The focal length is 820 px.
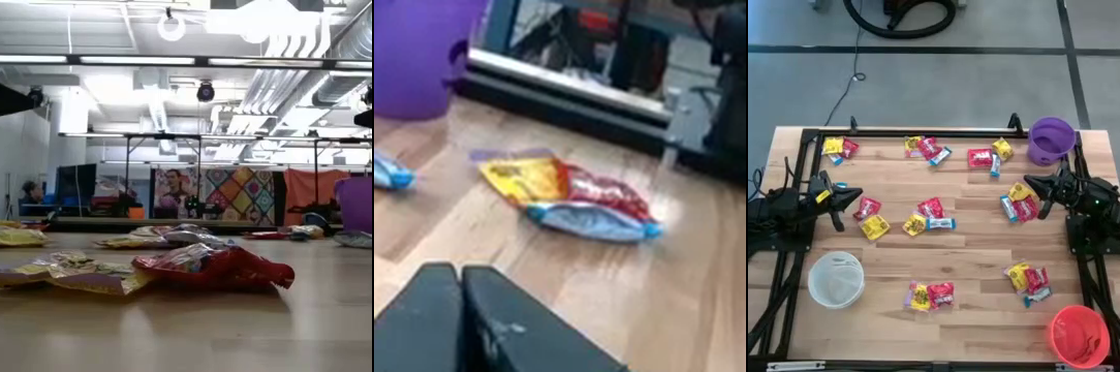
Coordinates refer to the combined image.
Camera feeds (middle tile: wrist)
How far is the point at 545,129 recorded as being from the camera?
2.500 feet

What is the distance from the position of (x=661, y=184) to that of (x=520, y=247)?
8.14 inches

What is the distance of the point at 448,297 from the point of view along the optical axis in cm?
9.1

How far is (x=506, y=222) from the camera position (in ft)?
1.839

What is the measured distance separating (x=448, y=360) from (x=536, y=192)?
1.737ft

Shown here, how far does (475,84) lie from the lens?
786 millimetres

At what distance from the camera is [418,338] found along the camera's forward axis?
0.080 m

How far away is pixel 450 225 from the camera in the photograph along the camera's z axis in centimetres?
53.5

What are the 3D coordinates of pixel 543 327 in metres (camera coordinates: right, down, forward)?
(-0.002, 0.015, 0.086)

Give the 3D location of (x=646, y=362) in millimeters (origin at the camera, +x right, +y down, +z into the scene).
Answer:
(43, 94, 453)

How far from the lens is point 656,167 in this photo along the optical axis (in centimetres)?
74.1

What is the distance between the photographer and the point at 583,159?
70.9 cm

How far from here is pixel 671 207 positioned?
2.173ft

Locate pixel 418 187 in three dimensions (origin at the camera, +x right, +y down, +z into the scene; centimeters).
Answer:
(-10.2, 0.1, 57.3)

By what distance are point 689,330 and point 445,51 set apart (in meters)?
0.313

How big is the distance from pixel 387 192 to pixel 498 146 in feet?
0.515
